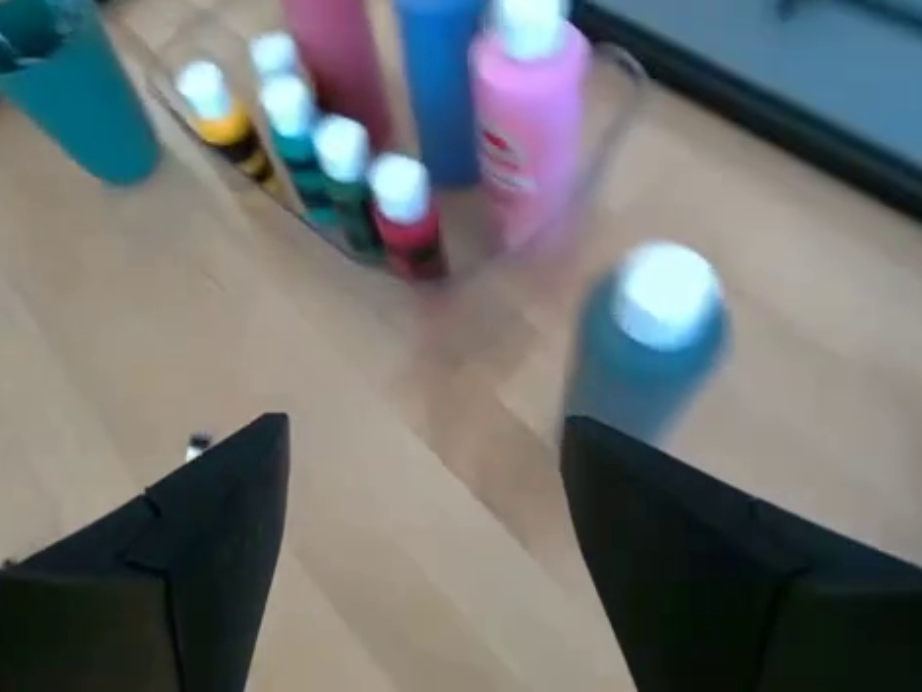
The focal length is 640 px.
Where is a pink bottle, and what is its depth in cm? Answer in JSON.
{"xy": [339, 42], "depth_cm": 37.8}
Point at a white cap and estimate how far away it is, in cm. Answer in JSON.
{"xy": [665, 305], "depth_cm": 19.8}
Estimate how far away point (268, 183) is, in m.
0.444
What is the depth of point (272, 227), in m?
0.448
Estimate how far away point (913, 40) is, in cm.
42.5
